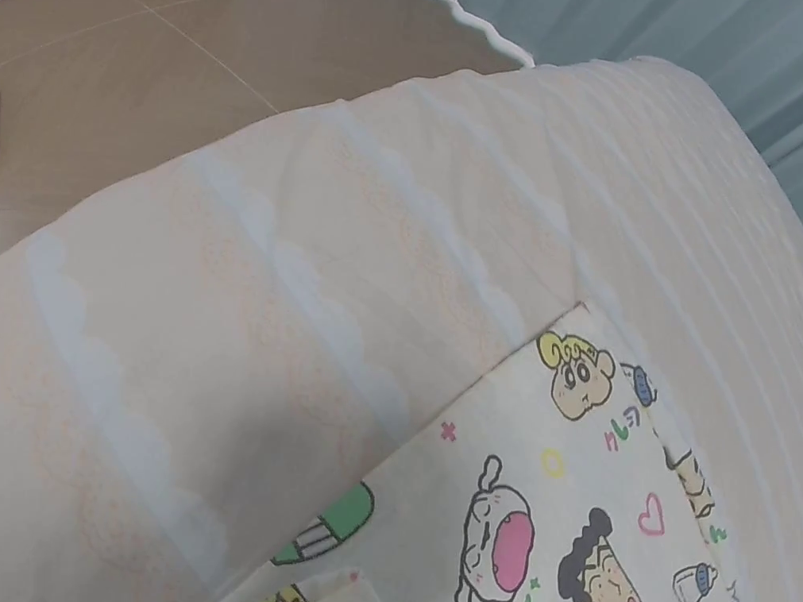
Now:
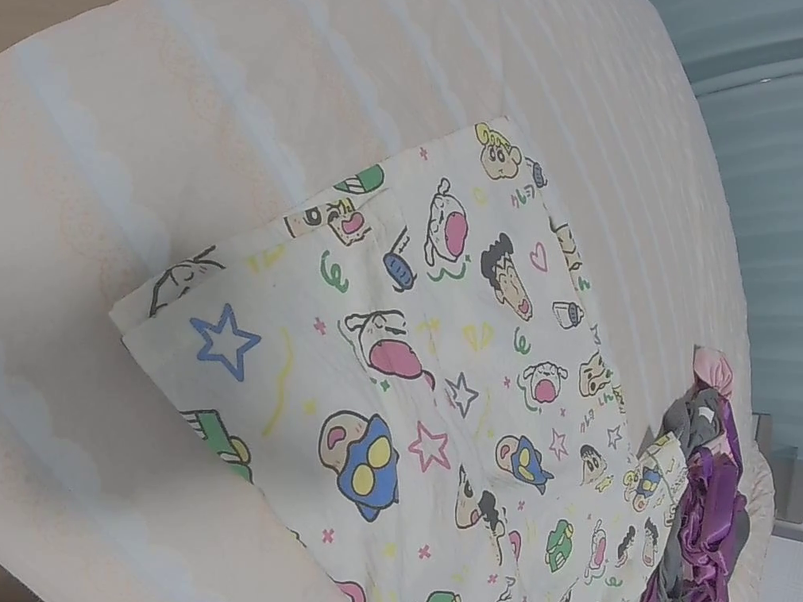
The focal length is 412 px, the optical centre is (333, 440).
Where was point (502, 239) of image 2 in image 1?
[593, 519]
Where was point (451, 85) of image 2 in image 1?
[493, 275]
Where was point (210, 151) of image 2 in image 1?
[67, 531]
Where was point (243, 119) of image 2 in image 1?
[119, 460]
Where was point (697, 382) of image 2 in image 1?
out of view
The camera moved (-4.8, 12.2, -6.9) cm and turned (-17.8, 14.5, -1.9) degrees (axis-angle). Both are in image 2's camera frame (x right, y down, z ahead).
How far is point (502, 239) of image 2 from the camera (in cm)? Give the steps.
In image 1: (593, 519)
Lens distortion: too large to triangulate
Depth: about 25.3 cm
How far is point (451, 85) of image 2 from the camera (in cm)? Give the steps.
In image 1: (493, 275)
Lens distortion: too large to triangulate
Depth: about 22.2 cm
